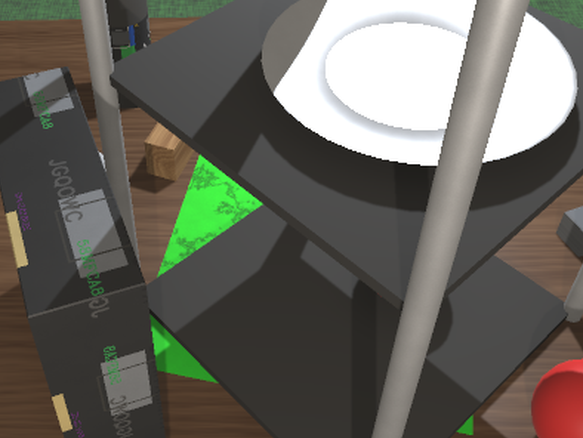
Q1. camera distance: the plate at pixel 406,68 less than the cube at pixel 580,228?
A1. Yes.

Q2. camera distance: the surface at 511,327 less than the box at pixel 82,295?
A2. No.

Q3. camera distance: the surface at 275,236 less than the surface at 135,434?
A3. No.

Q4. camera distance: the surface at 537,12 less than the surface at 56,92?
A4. No.

